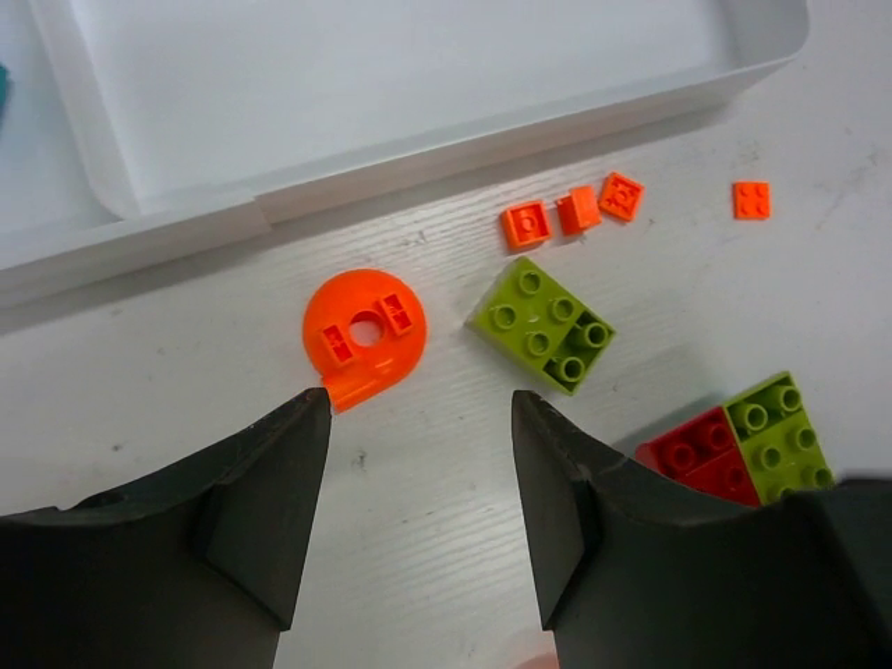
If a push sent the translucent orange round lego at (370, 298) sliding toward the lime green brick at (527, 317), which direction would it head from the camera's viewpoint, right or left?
Right

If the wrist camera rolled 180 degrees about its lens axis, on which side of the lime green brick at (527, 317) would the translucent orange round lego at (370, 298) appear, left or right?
Right

